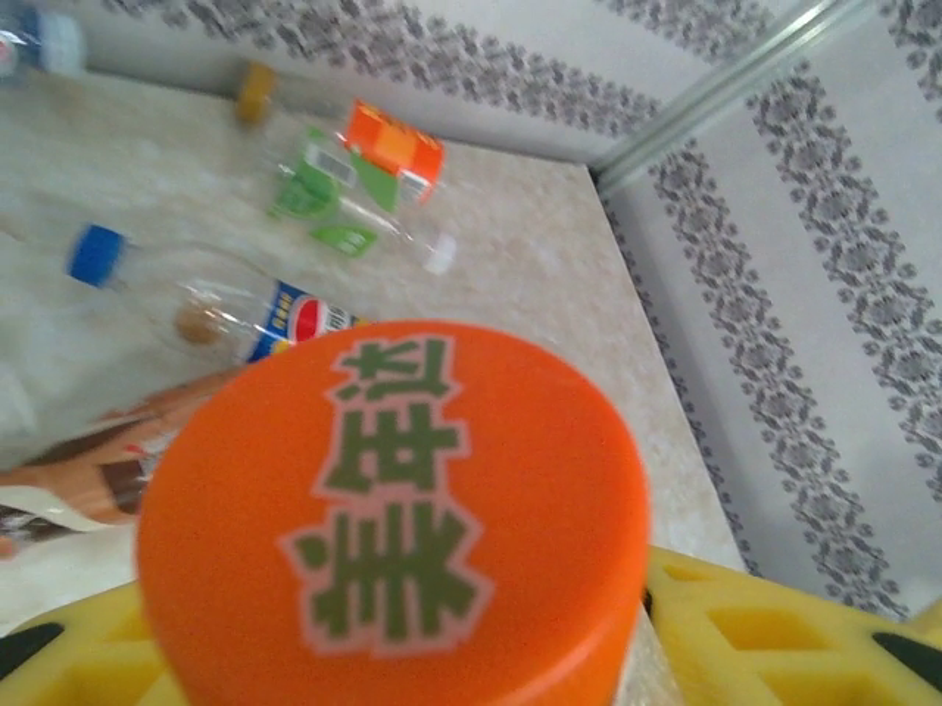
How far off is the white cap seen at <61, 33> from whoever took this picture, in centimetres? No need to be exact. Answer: 32 centimetres
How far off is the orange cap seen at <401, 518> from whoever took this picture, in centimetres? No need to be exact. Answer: 5 centimetres
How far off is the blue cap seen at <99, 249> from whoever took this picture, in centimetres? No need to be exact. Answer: 29 centimetres
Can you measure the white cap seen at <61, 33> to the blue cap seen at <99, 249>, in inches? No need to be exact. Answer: 5 inches
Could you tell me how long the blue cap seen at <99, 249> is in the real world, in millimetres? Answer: 30 millimetres
